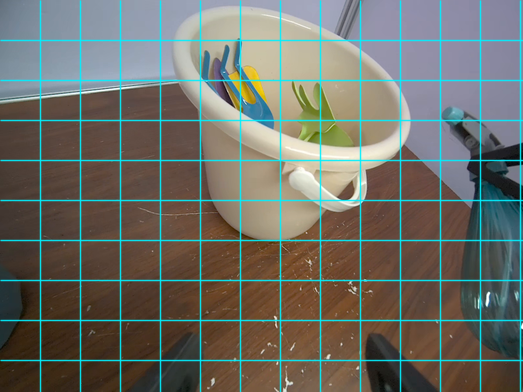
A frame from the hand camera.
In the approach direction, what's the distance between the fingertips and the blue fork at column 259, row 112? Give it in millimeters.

roughly 218 millimeters

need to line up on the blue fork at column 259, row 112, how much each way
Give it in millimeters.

25 millimeters to the left, 67 millimeters up

